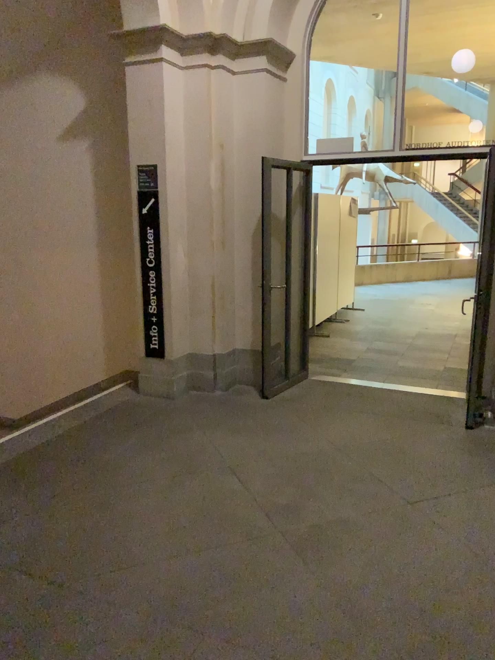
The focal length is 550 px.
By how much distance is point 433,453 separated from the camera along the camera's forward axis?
12.6ft

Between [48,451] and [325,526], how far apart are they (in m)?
2.07

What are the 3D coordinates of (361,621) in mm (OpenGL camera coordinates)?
(469, -1223, -2291)

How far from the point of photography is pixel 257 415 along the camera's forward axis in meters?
4.61

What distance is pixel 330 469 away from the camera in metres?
3.64

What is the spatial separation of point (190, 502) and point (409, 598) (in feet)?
4.37

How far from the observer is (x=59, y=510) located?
10.3 ft

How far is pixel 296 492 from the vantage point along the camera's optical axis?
335 cm

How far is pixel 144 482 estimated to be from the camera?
347cm

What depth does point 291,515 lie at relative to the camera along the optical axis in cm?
309

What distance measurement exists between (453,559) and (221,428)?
2076 mm

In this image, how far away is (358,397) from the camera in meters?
4.98

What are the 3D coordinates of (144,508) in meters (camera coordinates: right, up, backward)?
(-0.60, -1.04, -3.16)

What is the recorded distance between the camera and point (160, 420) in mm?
4512

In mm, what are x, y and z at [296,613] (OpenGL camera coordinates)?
(203, -1211, -2330)

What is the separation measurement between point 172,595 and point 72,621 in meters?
0.43

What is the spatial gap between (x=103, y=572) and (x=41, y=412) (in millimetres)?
2381
